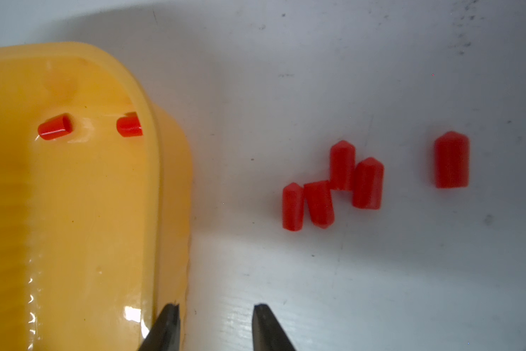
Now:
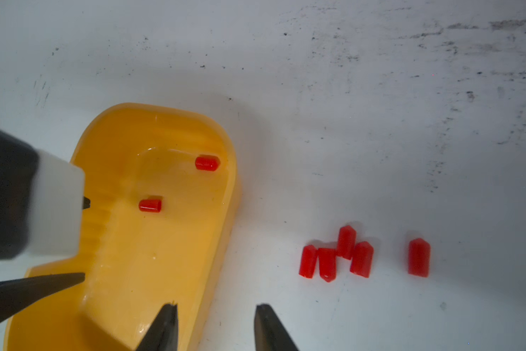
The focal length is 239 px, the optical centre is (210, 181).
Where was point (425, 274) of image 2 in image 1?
[463, 182]
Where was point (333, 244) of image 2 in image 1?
[324, 174]
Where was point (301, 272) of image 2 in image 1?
[285, 225]
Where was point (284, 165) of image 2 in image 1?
[235, 75]
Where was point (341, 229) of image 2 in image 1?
[333, 149]
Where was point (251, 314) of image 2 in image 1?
[231, 292]
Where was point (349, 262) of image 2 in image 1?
[349, 193]
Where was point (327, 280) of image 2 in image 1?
[323, 226]
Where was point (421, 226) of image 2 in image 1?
[449, 113]
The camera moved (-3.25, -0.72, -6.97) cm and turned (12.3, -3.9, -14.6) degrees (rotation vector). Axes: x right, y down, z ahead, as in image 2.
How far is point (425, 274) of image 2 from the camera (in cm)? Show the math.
In image 1: (463, 182)
Lens distortion: small, but non-square pixels can throw off triangulation
Depth by eye ≈ 16.6 cm
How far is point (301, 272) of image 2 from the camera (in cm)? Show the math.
In image 1: (285, 225)
Lens distortion: small, but non-square pixels can throw off triangulation
Depth by eye ≈ 19.0 cm
